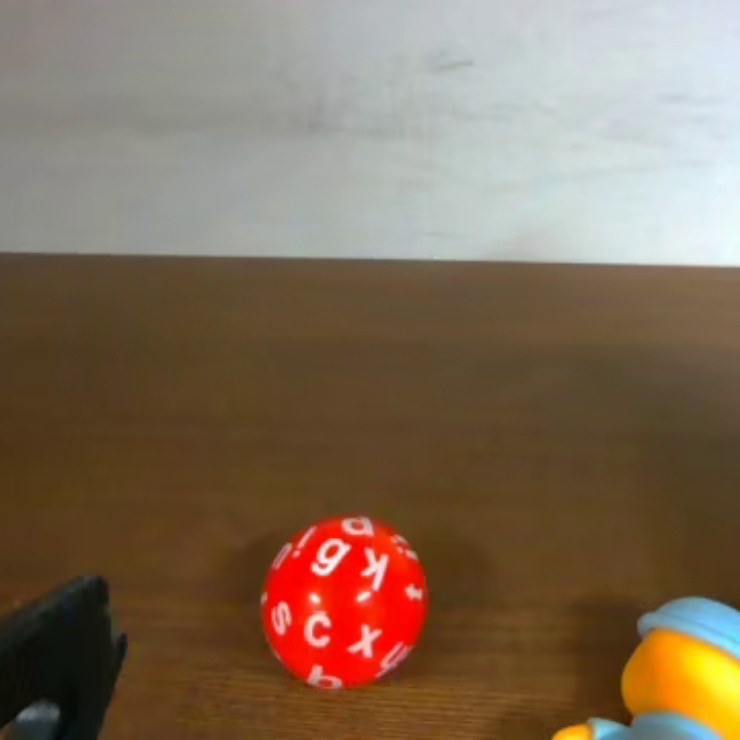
fingertip-to-ball seen at x=346, y=582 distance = 6 inches
